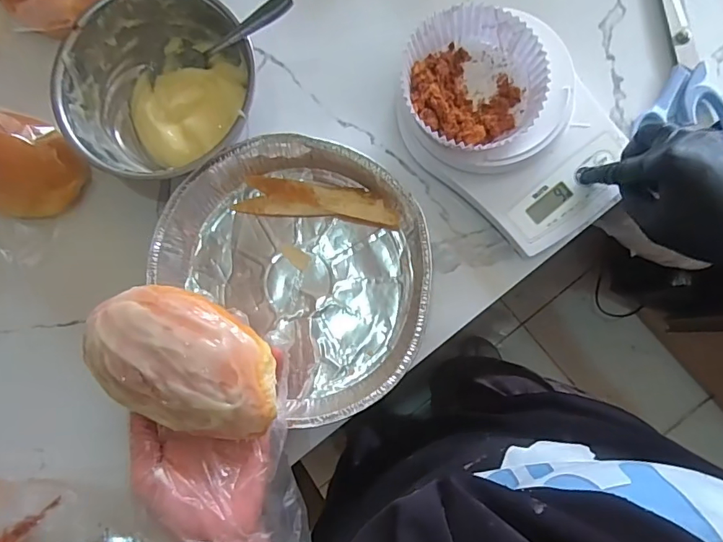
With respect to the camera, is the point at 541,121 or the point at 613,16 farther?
the point at 613,16

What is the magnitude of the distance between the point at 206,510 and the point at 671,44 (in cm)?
49.9

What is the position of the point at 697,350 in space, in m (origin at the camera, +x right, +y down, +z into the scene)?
(0.754, 0.181, 1.086)

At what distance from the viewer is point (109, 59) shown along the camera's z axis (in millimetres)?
434

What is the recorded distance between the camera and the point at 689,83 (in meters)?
0.402

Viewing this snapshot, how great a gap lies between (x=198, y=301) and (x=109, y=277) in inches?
10.60

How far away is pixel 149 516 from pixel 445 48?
39.3cm

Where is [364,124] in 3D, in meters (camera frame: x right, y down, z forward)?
(0.003, -0.126, 0.433)

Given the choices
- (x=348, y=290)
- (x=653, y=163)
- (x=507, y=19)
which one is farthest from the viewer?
(x=348, y=290)

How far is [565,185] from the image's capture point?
1.276ft

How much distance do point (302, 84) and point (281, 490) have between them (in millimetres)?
333

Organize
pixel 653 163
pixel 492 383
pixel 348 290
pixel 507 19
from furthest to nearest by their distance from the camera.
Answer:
pixel 492 383 → pixel 348 290 → pixel 507 19 → pixel 653 163

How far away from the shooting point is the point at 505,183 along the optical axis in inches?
15.59

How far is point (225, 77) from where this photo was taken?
425mm

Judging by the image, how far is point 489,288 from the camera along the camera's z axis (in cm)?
40.5

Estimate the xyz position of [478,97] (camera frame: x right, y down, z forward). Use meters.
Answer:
(0.090, -0.132, 0.383)

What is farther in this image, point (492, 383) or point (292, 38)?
point (492, 383)

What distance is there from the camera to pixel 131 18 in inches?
16.53

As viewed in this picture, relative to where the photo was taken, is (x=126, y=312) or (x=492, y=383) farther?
(x=492, y=383)

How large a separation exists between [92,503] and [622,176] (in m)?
0.507

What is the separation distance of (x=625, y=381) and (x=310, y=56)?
115.2 centimetres

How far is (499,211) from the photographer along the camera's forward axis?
15.33 inches

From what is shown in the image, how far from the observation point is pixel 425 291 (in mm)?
366
